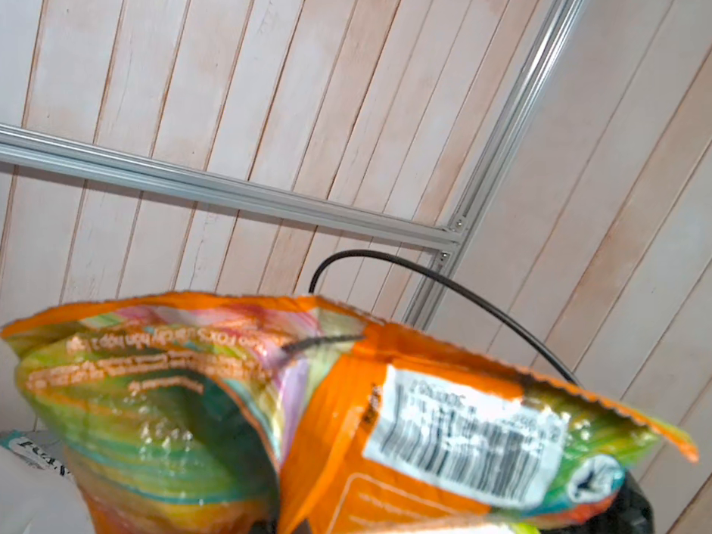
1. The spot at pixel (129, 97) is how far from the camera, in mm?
It's about 546 mm away.
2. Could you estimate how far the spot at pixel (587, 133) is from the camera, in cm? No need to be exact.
Close to 83 cm.
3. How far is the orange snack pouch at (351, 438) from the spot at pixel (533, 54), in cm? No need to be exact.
Looks like 90 cm.
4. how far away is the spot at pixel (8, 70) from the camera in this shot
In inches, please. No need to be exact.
It's about 18 in away.
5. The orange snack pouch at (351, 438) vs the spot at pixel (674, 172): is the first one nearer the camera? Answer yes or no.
Yes
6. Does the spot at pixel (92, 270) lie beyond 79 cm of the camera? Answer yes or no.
No
